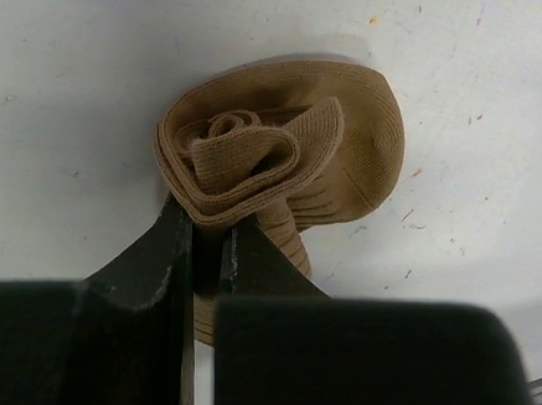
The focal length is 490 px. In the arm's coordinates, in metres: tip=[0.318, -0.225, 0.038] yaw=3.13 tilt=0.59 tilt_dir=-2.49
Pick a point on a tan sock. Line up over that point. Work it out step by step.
Tan sock: at (293, 144)
Where the gripper would land: (182, 153)
Gap right in the image ≈ 0.018 m
Gap up in the image ≈ 0.021 m
Image right, in the arm's axes = (cos(yaw), sin(yaw)) = (cos(3.13), sin(3.13)) = (-1.000, 0.012)
Image up, in the arm's axes = (-sin(yaw), cos(yaw)) = (-0.012, -1.000)
Move = gap right × image right + gap up × image up = 0.018 × (-1.000, 0.012) + 0.021 × (-0.012, -1.000) = (-0.018, -0.021) m
Goal = tip + move = (0.318, -0.225) + (-0.018, -0.021) = (0.300, -0.246) m
Length of the move = √((-0.018)² + (-0.021)²) = 0.028 m
Already lined up (within 0.02 m)? 0.028 ≥ 0.02, so no
